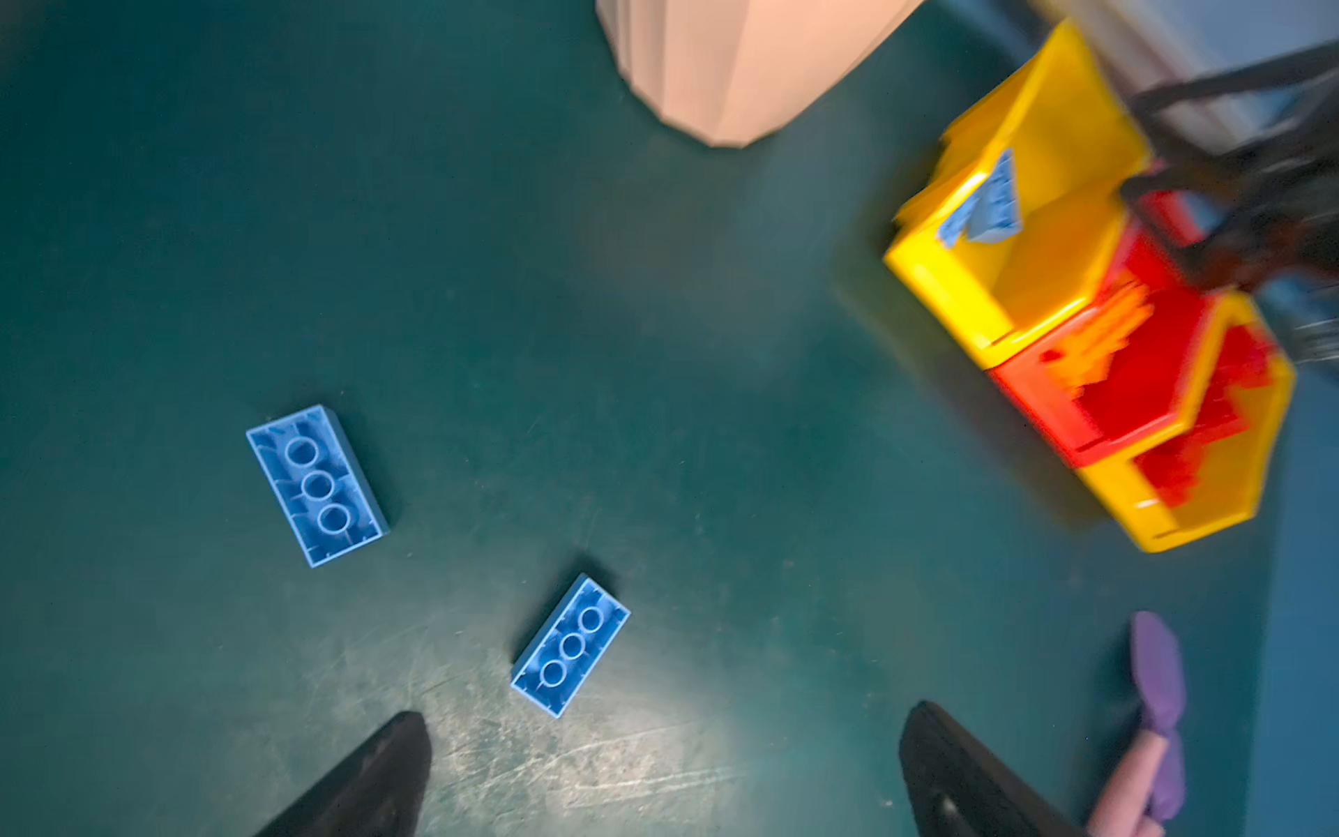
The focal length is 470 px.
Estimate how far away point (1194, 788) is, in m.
0.47
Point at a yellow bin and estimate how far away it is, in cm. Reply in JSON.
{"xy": [1001, 291], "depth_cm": 37.3}
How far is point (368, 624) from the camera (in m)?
0.24
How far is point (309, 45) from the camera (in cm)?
24.3
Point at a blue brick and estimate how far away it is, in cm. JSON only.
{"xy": [300, 446], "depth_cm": 22.2}
